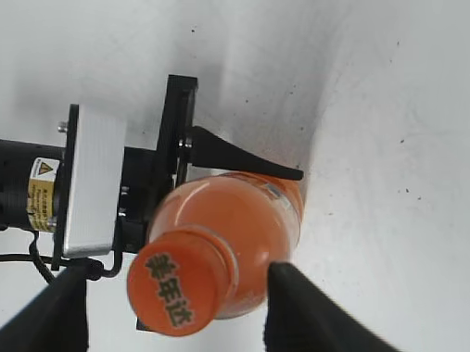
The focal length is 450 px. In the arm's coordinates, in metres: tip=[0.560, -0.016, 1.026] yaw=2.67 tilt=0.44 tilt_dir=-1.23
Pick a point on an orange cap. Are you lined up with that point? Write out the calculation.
Orange cap: pixel (181, 277)
Going straight down, the gripper lands at: (188, 289)
Error right in the picture ≈ -0.003 m
Error up in the picture ≈ 0.003 m
Picture right, in the arm's axes = (cos(yaw), sin(yaw)) = (cos(2.67), sin(2.67)) = (-0.891, 0.454)
Picture up, in the arm's axes = (-sin(yaw), cos(yaw)) = (-0.454, -0.891)
Move = error right × picture right + error up × picture up = -0.003 × (-0.891, 0.454) + 0.003 × (-0.454, -0.891) = (0.001, -0.004) m
New position = tip + move = (0.560, -0.016) + (0.001, -0.004) = (0.561, -0.020) m
Distance to move = √(0.001² + (-0.004)²) = 0.004 m
Lined up (within 0.02 m)? 0.004 < 0.02, so yes
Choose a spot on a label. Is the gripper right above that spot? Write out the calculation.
Label: pixel (43, 176)
Going straight down, the gripper lands at: (188, 289)
Error right in the picture ≈ -0.129 m
Error up in the picture ≈ 0.022 m
Picture right, in the arm's axes = (cos(yaw), sin(yaw)) = (cos(2.67), sin(2.67)) = (-0.891, 0.454)
Picture up, in the arm's axes = (-sin(yaw), cos(yaw)) = (-0.454, -0.891)
Move = error right × picture right + error up × picture up = -0.129 × (-0.891, 0.454) + 0.022 × (-0.454, -0.891) = (0.105, -0.078) m
New position = tip + move = (0.560, -0.016) + (0.105, -0.078) = (0.665, -0.094) m
Distance to move = √(0.105² + (-0.078)²) = 0.131 m
Lined up (within 0.02 m)? 0.131 ≥ 0.02, so no
